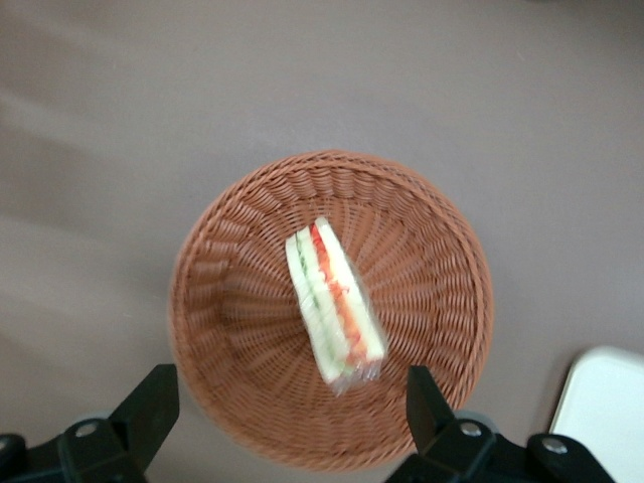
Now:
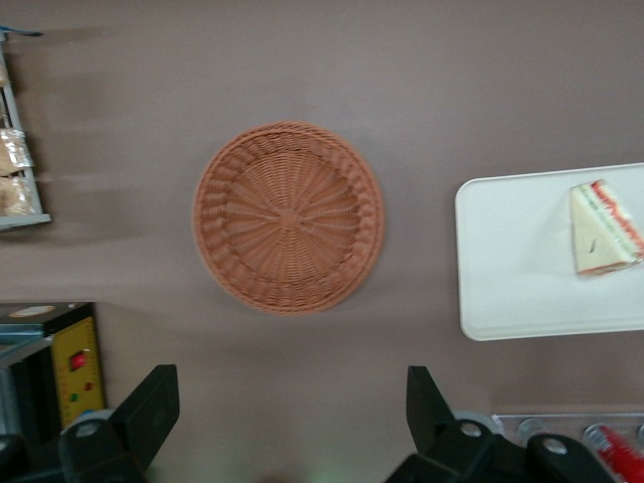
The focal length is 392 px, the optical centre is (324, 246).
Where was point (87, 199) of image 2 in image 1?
[20, 142]
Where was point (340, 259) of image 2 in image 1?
[380, 395]
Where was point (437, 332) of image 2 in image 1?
out of view
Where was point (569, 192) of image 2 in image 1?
out of view
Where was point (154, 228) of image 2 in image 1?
[110, 232]
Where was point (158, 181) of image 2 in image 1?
[150, 165]
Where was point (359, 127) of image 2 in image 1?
[480, 216]
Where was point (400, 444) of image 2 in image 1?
out of view
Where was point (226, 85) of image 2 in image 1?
[318, 74]
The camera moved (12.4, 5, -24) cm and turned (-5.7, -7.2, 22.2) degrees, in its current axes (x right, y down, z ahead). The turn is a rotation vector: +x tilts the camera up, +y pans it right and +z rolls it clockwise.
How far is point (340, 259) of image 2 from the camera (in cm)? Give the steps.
Same point in image 1: (380, 395)
Lens distortion: small
Corrected for the turn = (380, 395) rotated by (5.7, 7.2, -22.2) degrees = (474, 316)
Disparity in x = 474 − 340 = 134 px
Pixels from centre = 474 − 324 = 150 px
Depth = (focal length × move right − pixels from centre × move ahead) ÷ disparity = (392 × 12.4 − 150 × (-24)) ÷ 134 = (4860.8 − (-3600)) ÷ 134 = 8460.8 ÷ 134 = 63.1 cm
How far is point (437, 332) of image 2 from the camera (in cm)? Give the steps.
Same point in image 1: out of view, so can't triangulate
Estimated depth ≈ 65.6 cm
